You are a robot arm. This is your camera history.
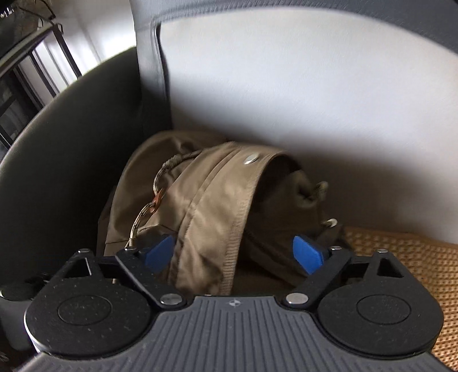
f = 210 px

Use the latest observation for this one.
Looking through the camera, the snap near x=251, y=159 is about 17cm away.
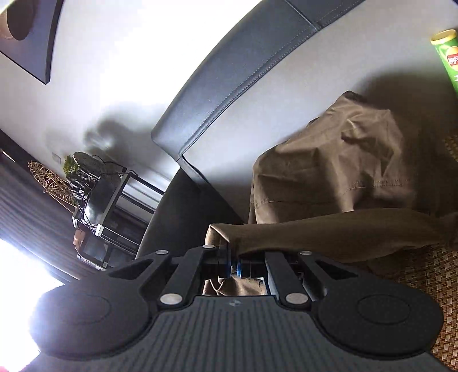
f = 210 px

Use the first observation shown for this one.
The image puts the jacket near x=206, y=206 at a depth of 18cm.
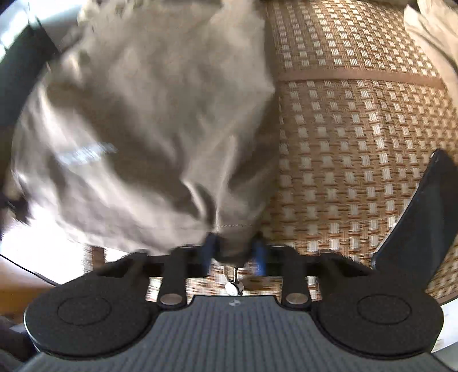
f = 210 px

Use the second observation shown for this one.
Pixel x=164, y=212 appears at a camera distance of 75cm.
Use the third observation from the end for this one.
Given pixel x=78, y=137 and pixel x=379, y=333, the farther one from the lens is pixel x=78, y=137.
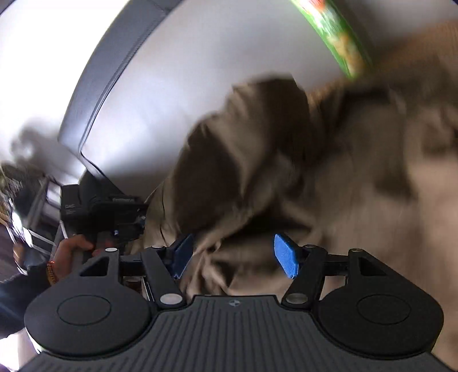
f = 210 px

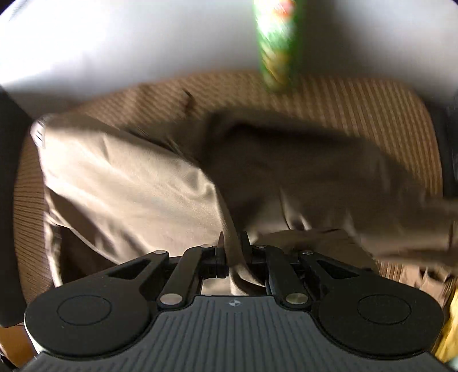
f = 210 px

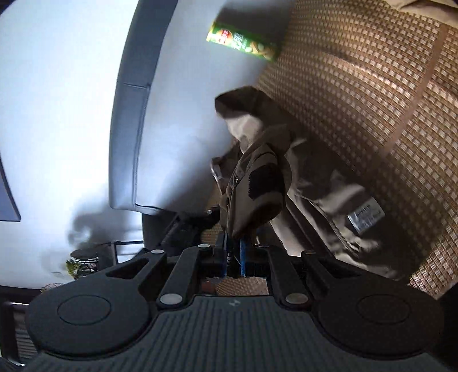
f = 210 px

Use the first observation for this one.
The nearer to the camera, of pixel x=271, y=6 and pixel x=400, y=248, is pixel x=271, y=6.
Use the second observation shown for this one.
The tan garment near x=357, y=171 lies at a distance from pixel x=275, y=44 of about 29cm.
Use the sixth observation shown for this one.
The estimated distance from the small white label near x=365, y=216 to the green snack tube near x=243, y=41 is 49cm.
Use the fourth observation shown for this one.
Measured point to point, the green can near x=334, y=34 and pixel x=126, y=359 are 37cm apart.
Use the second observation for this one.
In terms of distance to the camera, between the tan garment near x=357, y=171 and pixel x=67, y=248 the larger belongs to pixel x=67, y=248.
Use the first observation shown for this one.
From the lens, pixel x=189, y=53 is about 26cm away.
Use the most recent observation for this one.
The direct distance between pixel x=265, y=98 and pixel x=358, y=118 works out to 22cm.
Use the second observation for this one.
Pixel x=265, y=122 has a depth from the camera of 49cm.
